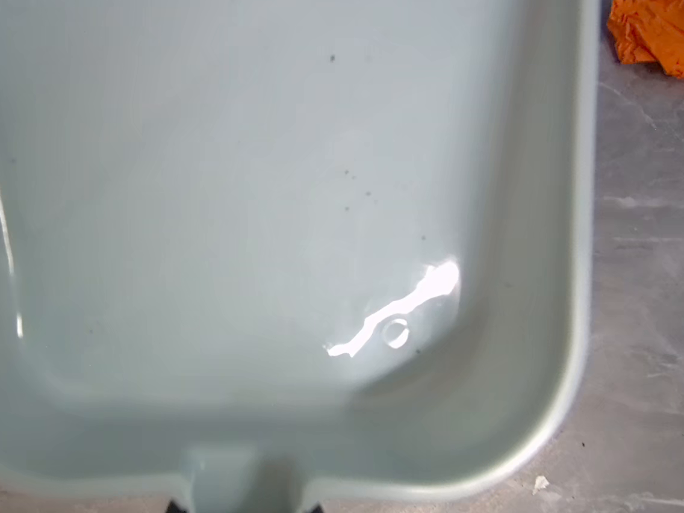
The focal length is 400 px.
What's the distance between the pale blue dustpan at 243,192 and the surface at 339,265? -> 1.2 in
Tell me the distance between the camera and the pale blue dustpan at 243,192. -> 3.8 in
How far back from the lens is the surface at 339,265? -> 4.1 in
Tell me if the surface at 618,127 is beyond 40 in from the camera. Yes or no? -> no
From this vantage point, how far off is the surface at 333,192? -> 4.0 in
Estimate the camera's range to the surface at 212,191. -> 3.7 in
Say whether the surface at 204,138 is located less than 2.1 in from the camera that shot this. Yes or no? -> no
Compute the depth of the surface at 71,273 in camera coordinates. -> 3.5 in
